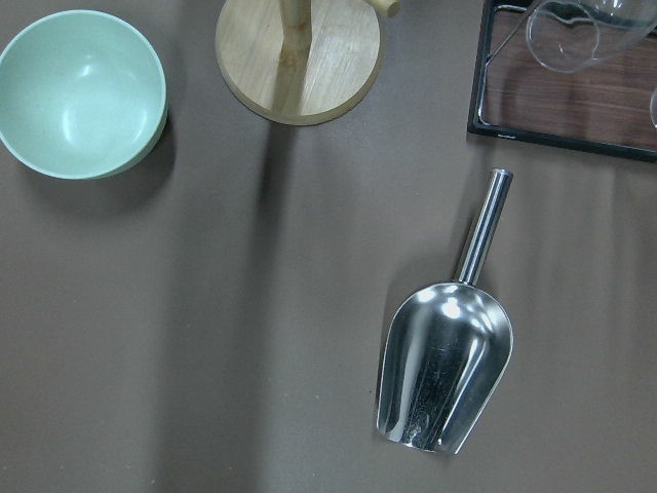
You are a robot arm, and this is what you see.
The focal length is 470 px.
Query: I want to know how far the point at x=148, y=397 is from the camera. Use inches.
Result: Depth: 15.8 in.
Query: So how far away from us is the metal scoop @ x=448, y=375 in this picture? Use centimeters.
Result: Approximately 38.3 cm.
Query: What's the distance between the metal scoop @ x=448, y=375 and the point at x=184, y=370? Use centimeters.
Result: ~22.0 cm
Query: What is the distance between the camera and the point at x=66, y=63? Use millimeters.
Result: It's roughly 397 mm from the lens.
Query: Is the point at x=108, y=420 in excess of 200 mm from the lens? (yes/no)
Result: yes
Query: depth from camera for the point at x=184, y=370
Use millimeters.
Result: 403 mm from the camera.
